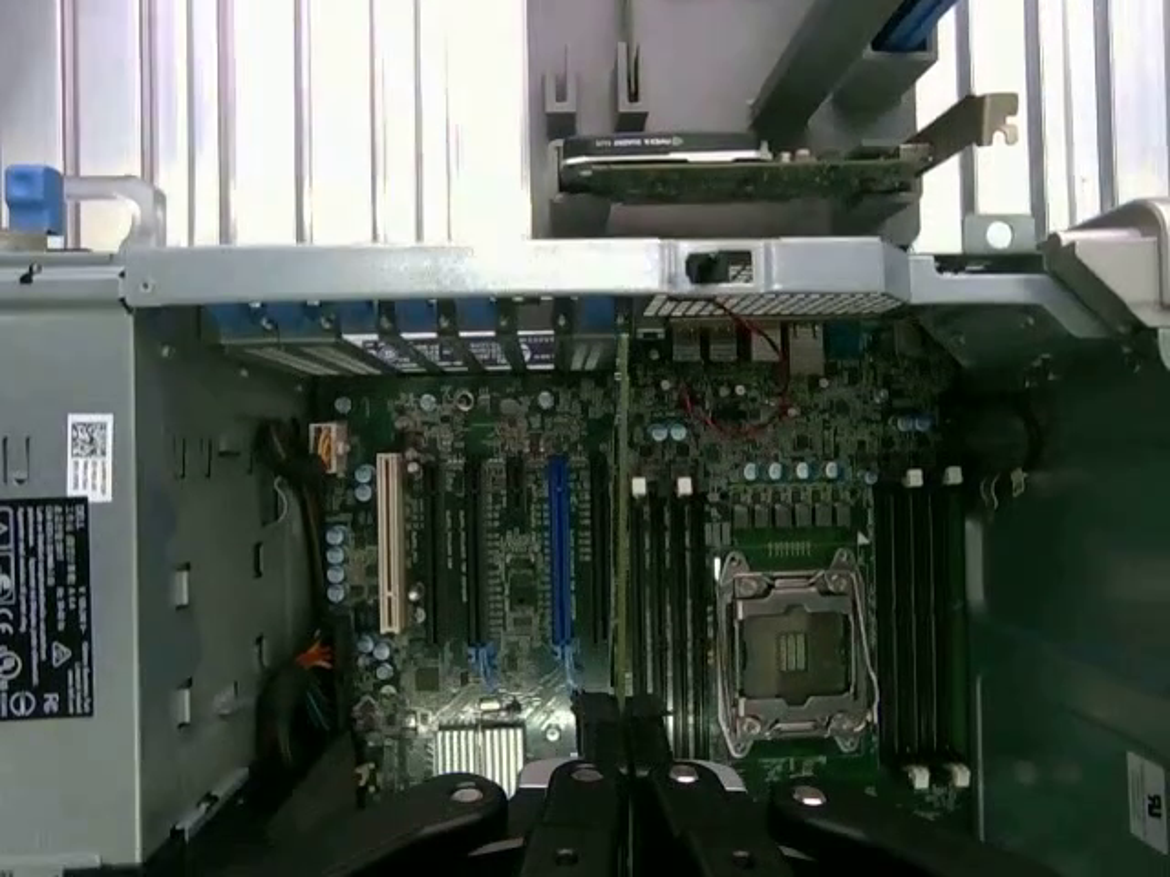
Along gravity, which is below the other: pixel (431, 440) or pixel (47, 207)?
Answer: It's pixel (431, 440).
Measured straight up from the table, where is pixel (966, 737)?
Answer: It's 2.0 centimetres up.
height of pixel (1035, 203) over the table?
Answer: Its height is 0.0 centimetres.
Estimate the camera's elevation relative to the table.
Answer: It's 37.7 centimetres up.
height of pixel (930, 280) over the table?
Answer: It's 15.3 centimetres up.
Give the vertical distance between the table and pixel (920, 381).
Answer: Its height is 1.8 centimetres.
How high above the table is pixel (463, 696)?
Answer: Its height is 1.5 centimetres.
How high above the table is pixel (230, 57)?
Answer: Its height is 0.0 centimetres.
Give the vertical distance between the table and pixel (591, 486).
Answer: Its height is 1.8 centimetres.
